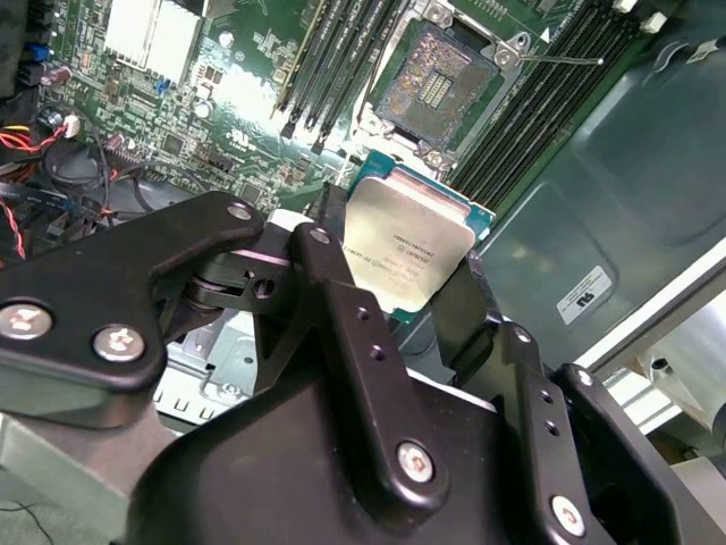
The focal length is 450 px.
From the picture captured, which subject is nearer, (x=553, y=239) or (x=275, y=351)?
(x=275, y=351)

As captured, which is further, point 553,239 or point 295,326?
point 553,239

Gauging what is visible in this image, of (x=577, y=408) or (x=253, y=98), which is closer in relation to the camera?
(x=577, y=408)

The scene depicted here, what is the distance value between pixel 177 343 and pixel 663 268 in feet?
0.900

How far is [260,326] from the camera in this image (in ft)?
0.359

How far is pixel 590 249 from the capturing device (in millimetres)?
228

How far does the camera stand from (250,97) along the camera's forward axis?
0.908 ft

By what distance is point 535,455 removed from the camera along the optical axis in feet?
0.250

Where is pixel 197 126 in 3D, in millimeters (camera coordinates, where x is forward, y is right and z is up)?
(288, -106, 92)

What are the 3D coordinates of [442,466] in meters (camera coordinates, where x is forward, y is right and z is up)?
(0.064, 0.012, -0.028)

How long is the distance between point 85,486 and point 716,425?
40.4cm

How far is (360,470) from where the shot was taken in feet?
0.202

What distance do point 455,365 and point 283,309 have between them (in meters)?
0.056

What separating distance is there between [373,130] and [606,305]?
16.6 cm

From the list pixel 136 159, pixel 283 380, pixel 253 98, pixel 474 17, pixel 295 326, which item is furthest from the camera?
pixel 136 159

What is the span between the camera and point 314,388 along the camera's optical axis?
0.241 ft

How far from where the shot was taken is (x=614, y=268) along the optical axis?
208 mm

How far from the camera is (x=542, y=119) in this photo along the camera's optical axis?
276 mm

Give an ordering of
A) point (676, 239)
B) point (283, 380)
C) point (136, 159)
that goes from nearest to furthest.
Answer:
point (283, 380), point (676, 239), point (136, 159)

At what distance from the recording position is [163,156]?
0.301 m

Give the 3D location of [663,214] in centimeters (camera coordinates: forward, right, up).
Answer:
(19.6, 13.3, 2.5)

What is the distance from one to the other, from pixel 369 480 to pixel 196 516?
0.071 ft
